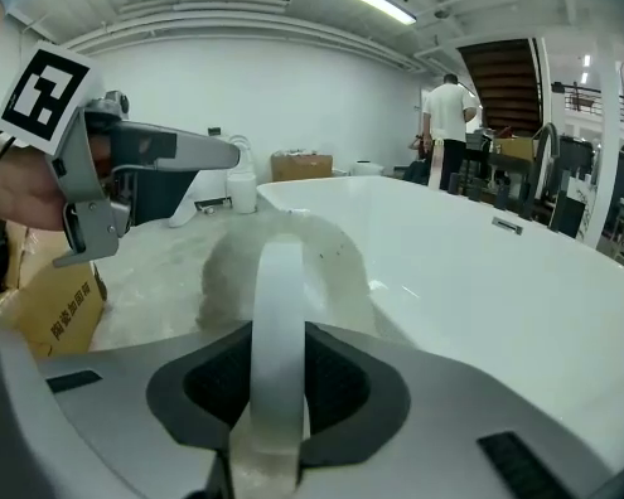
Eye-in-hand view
Which one is less deep in the scene, the spot at pixel x=314, y=110 or the spot at pixel x=214, y=78?
Answer:
The spot at pixel x=214, y=78
Depth-wise, the spot at pixel x=420, y=182 or the spot at pixel x=380, y=156: which comes first?
Answer:
The spot at pixel x=420, y=182
Any idea how far the spot at pixel x=330, y=100 is from the spot at pixel x=214, y=78 (feet)?
Answer:
6.2 ft
From where this photo was taken, how far away is the spot at pixel x=242, y=150 (feet)?
Answer:
7.5 ft
Checking: how far is the spot at pixel x=330, y=100 from my camera right now (feet)?
Answer:
8.8 ft
I want to know how far the spot at pixel x=421, y=151 is from the camera. In feet, please.
Answer:
10.1 ft
Find the distance between the spot at pixel x=420, y=182 and the spot at pixel x=380, y=156. In feet, please.
Answer:
3.5 ft
Please estimate how far the spot at pixel x=242, y=150 lies from the spot at pixel x=314, y=110. In feet, please.
Answer:
4.6 ft
